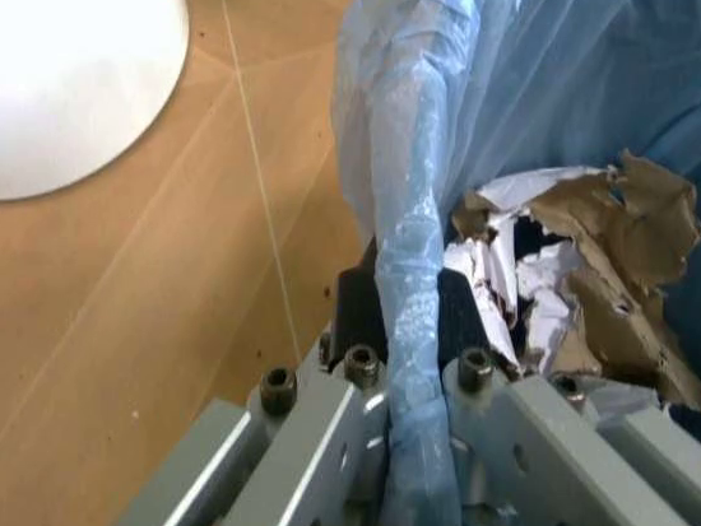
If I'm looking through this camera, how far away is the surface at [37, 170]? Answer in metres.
The surface at [37, 170] sits about 0.424 metres away.

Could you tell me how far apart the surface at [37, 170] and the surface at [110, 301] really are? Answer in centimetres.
It comes to 12.6 centimetres.

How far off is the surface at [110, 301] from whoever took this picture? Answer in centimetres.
Roughly 42.1 centimetres.

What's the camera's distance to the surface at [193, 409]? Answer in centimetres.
39.3 centimetres.

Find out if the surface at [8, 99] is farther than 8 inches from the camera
Yep.

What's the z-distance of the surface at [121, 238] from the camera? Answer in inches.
About 17.4 inches.

